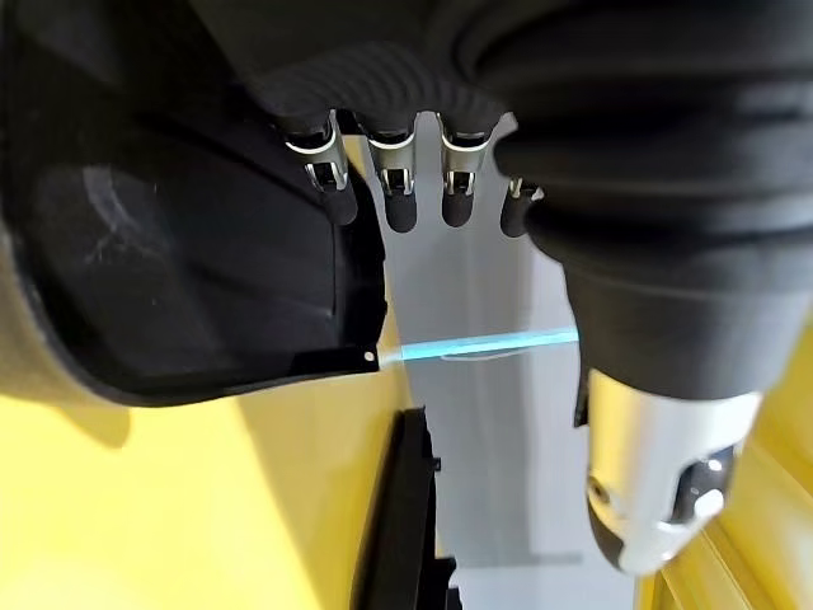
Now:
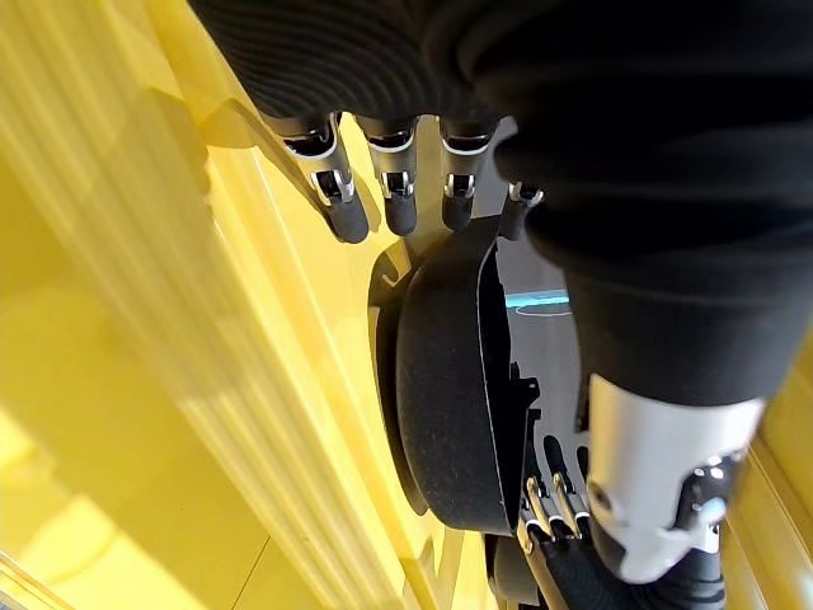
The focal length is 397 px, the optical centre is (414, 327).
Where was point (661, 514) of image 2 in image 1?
on the gripper
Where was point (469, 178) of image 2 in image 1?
on the gripper
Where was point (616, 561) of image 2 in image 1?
on the gripper
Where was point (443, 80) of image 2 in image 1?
on the gripper
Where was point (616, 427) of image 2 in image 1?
on the gripper
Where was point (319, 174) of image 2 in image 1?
moved
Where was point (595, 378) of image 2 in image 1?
on the gripper
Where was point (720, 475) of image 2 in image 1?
on the gripper
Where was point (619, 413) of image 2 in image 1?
on the gripper
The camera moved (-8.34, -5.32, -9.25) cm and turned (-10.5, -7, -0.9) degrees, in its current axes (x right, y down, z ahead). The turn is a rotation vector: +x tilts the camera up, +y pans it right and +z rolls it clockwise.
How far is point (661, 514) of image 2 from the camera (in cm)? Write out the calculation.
In image 1: it moves with the camera, so can't triangulate
Estimated depth ≈ 7.2 cm
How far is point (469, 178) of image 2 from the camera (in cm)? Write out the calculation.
In image 1: it moves with the camera, so can't triangulate
Estimated depth ≈ 16.0 cm
